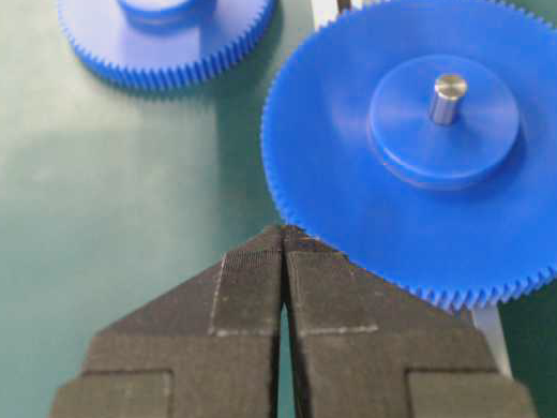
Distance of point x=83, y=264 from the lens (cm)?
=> 32.7 cm.
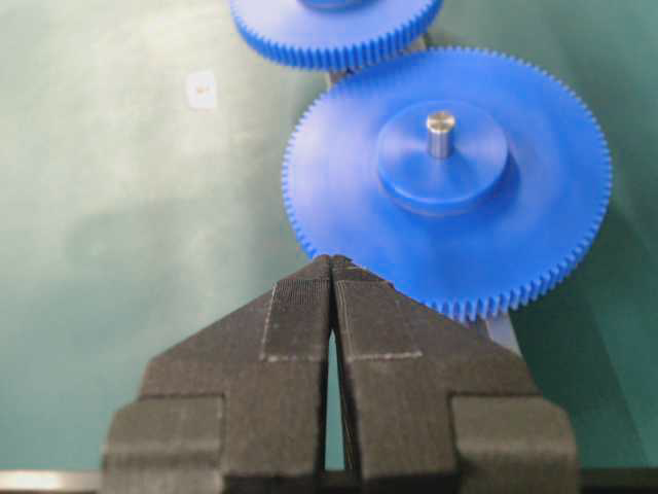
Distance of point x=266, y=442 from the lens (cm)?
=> 7.9 cm.
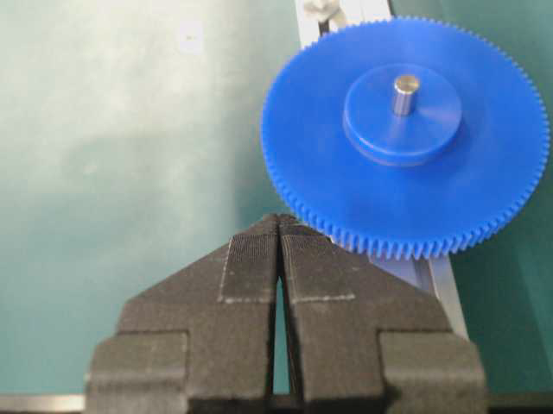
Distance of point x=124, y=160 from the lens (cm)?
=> 36.1 cm.
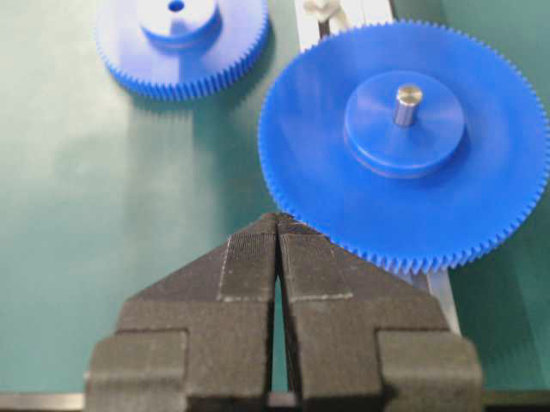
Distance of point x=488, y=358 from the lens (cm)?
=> 28.4 cm.
